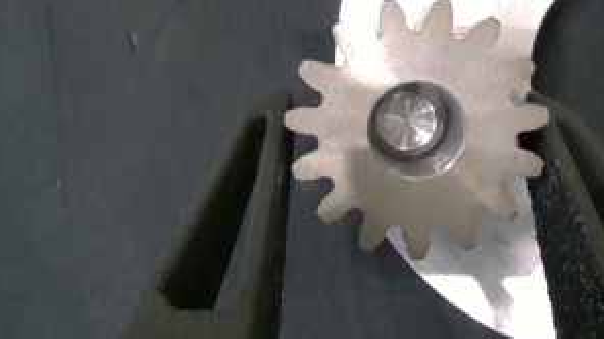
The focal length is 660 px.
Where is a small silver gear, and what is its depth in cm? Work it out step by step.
Position in the image: (417, 123)
Endpoints: (342, 25), (476, 208)
Apparent span = √((476 - 342)² + (208 - 25)²) = 227 px
Actual span ≈ 3.6 cm
Depth = focal length · actual span / apparent span = 660 · 3.6 / 227 = 10.5 cm
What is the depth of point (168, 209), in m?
0.17
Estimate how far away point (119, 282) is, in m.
0.17
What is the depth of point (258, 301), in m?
0.08
